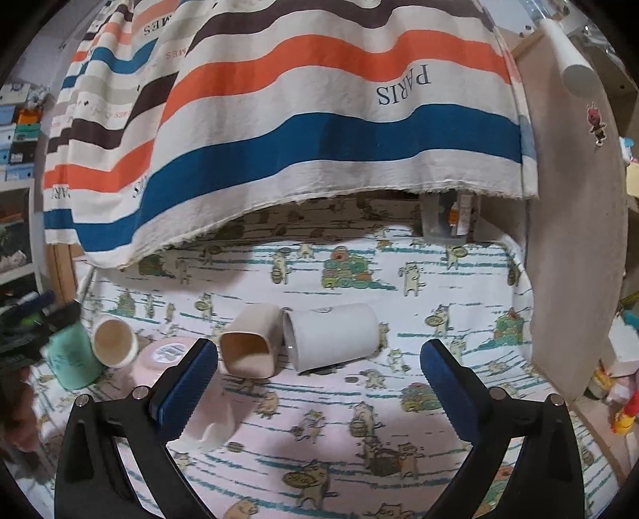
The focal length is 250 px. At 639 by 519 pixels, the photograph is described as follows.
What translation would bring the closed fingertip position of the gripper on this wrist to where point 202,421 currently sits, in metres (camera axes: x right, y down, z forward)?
(-0.101, 0.093, 0.033)

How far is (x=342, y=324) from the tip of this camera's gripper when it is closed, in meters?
0.169

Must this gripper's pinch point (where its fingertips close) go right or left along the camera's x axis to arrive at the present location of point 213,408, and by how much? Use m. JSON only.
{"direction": "left", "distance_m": 0.094}

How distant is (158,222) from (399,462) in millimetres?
398

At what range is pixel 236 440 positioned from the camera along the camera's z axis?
184 millimetres

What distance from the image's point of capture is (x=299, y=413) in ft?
0.743

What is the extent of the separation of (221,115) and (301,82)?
0.392ft

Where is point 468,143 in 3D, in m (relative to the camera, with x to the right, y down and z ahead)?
(0.188, -0.159, 0.239)

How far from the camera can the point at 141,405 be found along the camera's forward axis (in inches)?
2.19

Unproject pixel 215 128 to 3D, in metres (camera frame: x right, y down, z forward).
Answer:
(-0.142, -0.192, 0.274)

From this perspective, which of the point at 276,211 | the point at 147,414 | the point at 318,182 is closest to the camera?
the point at 147,414

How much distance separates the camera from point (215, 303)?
1.318ft

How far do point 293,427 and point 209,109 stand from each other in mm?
399

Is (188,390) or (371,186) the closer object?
(188,390)

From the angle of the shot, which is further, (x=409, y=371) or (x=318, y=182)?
(x=409, y=371)

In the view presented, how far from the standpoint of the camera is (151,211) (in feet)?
0.924

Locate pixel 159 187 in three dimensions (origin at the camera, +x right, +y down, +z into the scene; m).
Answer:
(-0.221, -0.113, 0.271)

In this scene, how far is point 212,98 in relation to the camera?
25.6cm

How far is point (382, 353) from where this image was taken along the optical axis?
342 millimetres

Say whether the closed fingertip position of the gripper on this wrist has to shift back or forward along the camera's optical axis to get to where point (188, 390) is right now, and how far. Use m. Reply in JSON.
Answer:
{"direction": "back", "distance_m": 0.053}

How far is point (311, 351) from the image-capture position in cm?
27.1

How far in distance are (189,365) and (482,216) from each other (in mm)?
502

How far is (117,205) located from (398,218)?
1.973 ft

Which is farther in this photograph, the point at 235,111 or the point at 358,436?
the point at 235,111

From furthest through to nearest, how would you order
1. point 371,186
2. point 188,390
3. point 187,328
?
point 187,328 > point 371,186 > point 188,390

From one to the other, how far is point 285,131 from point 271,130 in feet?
0.116

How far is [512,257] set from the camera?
0.977ft
